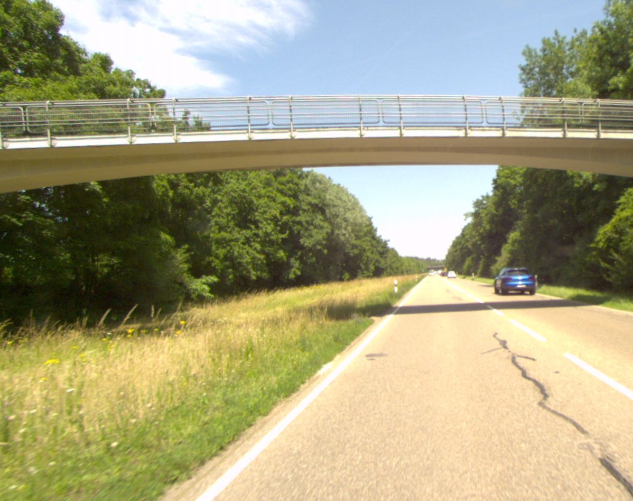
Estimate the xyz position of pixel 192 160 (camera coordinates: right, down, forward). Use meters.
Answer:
(-3.56, -2.78, 16.74)

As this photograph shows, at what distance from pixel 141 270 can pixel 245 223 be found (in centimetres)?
1367

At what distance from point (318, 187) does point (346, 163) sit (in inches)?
1910

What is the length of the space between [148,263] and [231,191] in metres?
13.7

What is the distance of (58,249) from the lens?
21.9m

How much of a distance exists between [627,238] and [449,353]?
1676cm

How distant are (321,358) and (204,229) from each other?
2746 cm

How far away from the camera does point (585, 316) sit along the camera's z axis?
14.3 metres

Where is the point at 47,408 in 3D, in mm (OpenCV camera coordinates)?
(-2908, 1825, 6394)

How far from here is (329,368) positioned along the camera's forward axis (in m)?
8.67

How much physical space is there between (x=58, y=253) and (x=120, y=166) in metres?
7.54

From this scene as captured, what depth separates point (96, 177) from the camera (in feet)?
57.8

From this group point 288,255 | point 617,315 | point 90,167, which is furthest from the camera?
point 288,255

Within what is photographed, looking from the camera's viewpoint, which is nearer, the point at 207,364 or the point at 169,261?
the point at 207,364

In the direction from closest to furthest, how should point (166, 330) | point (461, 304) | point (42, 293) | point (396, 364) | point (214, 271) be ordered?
1. point (396, 364)
2. point (166, 330)
3. point (461, 304)
4. point (42, 293)
5. point (214, 271)

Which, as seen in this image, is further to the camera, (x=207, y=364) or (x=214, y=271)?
(x=214, y=271)

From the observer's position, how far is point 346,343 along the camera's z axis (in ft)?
35.5

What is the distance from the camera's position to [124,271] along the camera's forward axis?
29.8 meters

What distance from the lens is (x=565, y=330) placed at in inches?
444

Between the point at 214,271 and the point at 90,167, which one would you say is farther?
the point at 214,271

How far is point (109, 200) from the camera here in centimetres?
2363

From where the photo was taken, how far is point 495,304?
67.5ft

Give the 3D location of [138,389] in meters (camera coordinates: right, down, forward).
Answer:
(-2.03, 1.69, 6.53)
